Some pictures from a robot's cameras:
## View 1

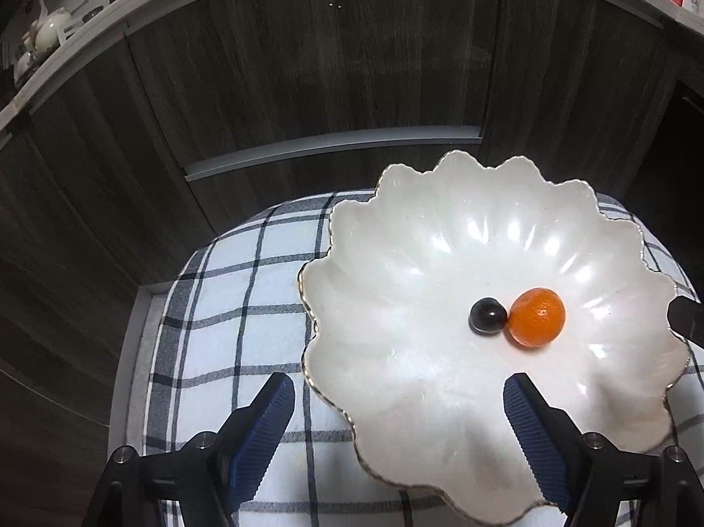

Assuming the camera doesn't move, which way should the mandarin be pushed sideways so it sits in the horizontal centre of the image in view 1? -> Left
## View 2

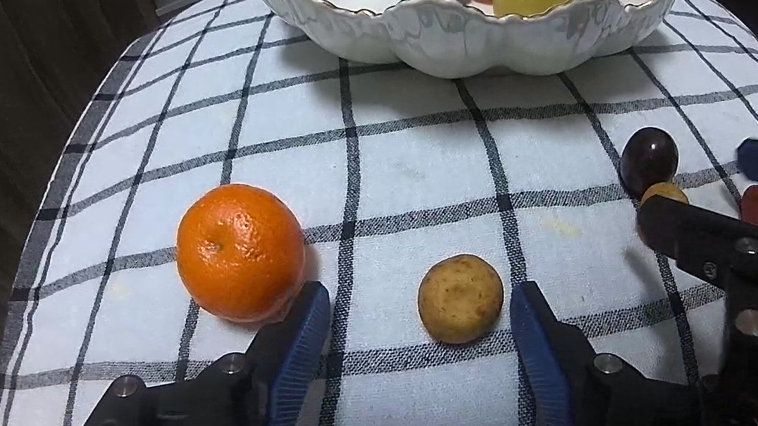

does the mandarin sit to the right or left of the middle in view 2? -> Left
